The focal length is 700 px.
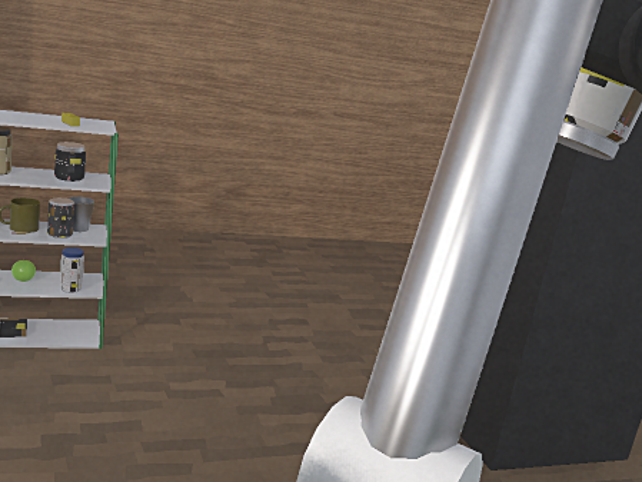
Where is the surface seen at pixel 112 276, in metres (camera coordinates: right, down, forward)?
(-0.840, 0.144, 2.806)

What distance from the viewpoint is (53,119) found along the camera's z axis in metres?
2.080

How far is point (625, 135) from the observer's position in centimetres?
62.2

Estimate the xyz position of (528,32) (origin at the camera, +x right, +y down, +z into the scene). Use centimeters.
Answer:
(10.6, -10.7, 36.5)

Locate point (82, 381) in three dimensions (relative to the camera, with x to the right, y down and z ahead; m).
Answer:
(-0.699, 0.410, 2.041)

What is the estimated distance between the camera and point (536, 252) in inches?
71.46

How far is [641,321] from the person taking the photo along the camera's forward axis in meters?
1.956

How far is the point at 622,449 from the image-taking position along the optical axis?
6.931ft

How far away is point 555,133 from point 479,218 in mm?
62

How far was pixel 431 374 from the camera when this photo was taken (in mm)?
374

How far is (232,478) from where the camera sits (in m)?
1.741

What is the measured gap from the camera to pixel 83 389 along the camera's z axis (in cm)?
200.0

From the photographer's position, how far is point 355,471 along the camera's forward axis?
0.379m
